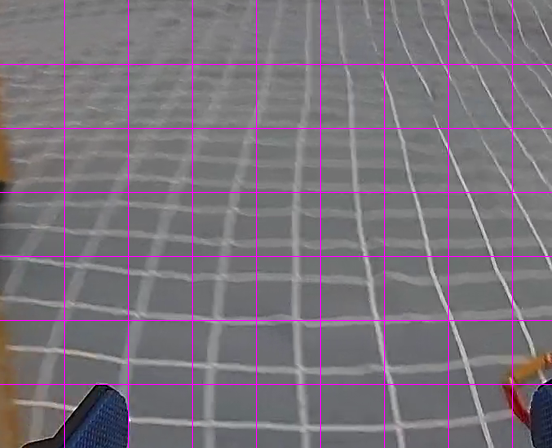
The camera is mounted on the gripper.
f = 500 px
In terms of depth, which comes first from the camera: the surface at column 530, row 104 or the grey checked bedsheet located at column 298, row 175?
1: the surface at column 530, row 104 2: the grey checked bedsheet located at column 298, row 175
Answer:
2
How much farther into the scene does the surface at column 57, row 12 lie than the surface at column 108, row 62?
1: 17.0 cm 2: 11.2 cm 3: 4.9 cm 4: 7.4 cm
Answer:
1
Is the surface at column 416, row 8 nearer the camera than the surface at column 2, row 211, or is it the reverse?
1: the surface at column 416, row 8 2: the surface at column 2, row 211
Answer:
2
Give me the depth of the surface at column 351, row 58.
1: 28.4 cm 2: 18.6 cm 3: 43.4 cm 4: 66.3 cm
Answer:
4
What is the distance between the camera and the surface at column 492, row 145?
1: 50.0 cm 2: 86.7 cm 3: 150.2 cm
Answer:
1
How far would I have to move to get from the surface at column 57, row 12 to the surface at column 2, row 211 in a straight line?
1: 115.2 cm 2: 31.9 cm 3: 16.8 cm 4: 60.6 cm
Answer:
4
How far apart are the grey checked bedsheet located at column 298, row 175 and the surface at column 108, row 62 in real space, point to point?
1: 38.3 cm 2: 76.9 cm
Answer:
1
